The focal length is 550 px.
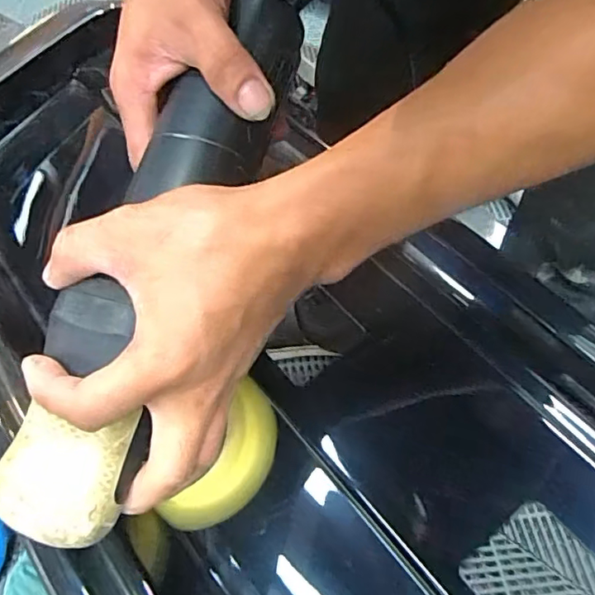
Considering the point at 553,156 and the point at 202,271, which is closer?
the point at 202,271

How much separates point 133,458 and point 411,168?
0.176 metres

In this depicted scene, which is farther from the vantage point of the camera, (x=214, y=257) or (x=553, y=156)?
(x=553, y=156)

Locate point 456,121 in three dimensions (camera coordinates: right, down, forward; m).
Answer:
(0.063, -0.070, 0.230)

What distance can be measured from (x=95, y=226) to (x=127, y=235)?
17mm

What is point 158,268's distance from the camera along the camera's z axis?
0.222m

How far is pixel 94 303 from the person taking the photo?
0.248 meters

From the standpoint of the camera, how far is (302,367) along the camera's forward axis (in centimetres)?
35.2

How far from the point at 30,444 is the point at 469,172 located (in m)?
0.226

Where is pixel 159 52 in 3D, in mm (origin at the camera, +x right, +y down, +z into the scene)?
(-72, -126, 291)

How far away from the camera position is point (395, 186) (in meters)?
0.230

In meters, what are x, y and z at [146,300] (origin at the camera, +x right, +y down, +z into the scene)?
(-0.062, 0.002, 0.221)

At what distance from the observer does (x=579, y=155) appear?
0.246 metres

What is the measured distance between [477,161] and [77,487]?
21.8 centimetres

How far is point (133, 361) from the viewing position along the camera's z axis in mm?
213

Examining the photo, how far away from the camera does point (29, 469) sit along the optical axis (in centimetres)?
23.2

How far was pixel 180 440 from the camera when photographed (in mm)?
236

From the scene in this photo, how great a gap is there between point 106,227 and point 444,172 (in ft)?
0.468

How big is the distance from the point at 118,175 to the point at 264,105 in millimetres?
391

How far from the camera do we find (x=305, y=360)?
350mm
